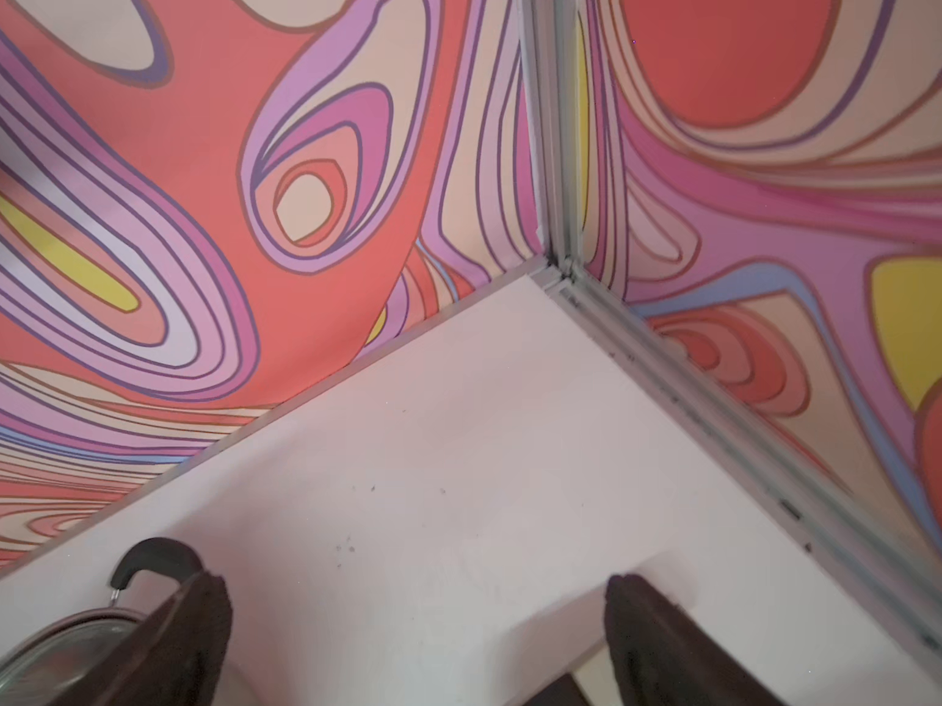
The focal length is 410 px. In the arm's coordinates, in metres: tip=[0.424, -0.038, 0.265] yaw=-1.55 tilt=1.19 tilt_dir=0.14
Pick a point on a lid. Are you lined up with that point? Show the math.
Lid: pixel (63, 651)
Where the gripper would land, going straight down: (538, 694)
Offset right in the picture: about -0.318 m
Offset up in the picture: about 0.021 m
Picture right, in the arm's axes = (cos(yaw), sin(yaw)) = (cos(-1.55), sin(-1.55)) = (0.021, -1.000)
Picture up, in the arm's axes = (-sin(yaw), cos(yaw)) = (1.000, 0.021)
Move = offset right * picture right + offset up * picture up = -0.318 * (0.021, -1.000) + 0.021 * (1.000, 0.021) = (0.014, 0.318) m
New position = tip + move = (0.424, -0.038) + (0.014, 0.318) = (0.438, 0.280) m
Length of the move = sqrt(0.014^2 + 0.318^2) = 0.318 m
Lined up (within 0.02 m)? 0.318 >= 0.02, so no
